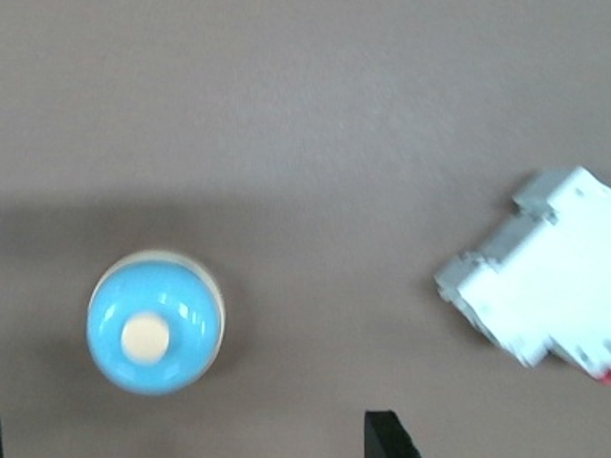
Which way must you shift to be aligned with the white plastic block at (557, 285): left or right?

I'd say right.

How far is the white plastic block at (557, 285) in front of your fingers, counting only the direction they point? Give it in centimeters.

8.1 cm forward.

